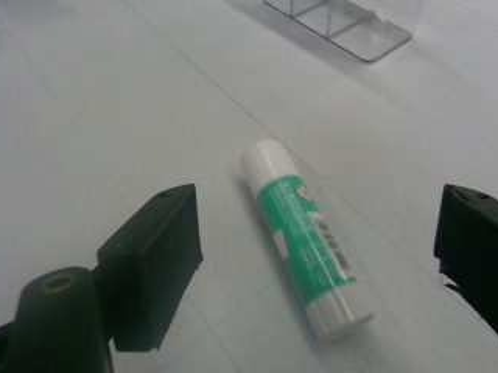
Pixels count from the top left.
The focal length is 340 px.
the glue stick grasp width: 0.024 meters
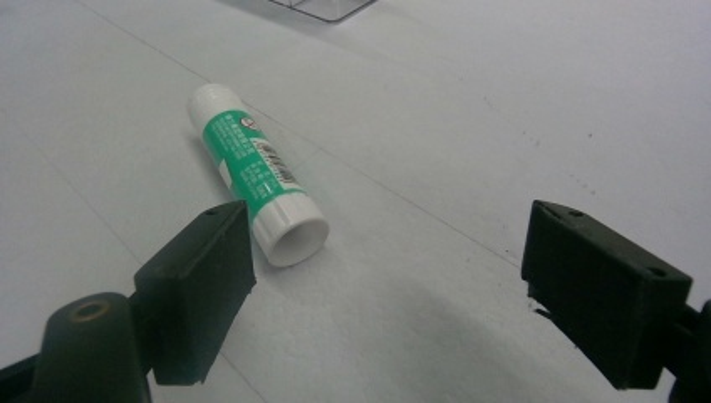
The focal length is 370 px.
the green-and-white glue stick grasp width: 0.023 meters
